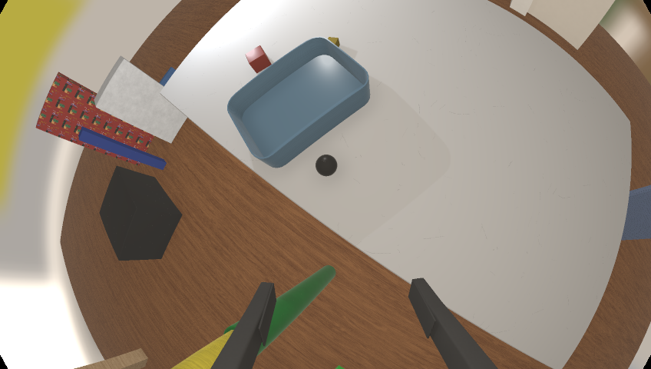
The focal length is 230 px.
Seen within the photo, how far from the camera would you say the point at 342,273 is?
1271 millimetres

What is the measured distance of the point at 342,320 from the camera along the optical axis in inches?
47.69

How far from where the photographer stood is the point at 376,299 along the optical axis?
1197 millimetres

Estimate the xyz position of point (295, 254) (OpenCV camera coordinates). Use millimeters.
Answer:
(-181, 431, 1351)

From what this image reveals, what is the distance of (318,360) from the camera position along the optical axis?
1180 mm

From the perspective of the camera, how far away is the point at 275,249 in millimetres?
1384

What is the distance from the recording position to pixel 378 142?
0.422 meters

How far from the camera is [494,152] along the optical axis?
14.44 inches

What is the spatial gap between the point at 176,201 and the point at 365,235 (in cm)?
183.2

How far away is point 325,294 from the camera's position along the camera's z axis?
126.5 centimetres

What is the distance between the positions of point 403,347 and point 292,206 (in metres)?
1.146

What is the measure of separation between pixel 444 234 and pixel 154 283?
2313mm

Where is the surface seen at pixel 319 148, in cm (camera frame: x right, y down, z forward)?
(-1.1, -7.0, 44.6)

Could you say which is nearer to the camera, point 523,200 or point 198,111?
point 523,200

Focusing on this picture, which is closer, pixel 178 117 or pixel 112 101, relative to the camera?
pixel 112 101

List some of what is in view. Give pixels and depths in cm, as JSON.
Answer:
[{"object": "block", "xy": [258, 59], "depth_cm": 48.5}, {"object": "ball", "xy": [326, 165], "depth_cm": 39.5}, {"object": "bin", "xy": [298, 101], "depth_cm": 47.5}]

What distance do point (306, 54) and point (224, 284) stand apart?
5.056 ft

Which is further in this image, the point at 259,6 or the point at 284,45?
the point at 259,6
